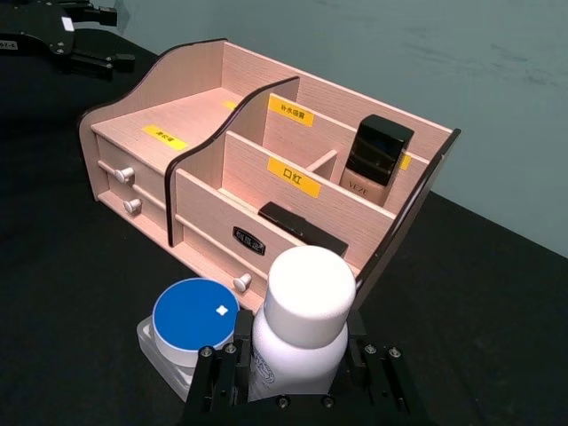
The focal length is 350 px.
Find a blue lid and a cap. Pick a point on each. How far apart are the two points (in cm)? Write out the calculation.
Blue lid: pixel (193, 315), depth ~ 21.7 cm
Cap: pixel (311, 293), depth ~ 12.5 cm
Offset across the image ~ 7.4 cm
Depth offset = 21.7 - 12.5 = 9.2 cm
Distance = sqrt(offset across the image**2 + depth offset**2) = sqrt(7.4**2 + 9.2**2) = 11.8 cm
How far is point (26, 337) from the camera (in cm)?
24.1
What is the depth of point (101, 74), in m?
0.351
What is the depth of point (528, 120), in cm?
39.2
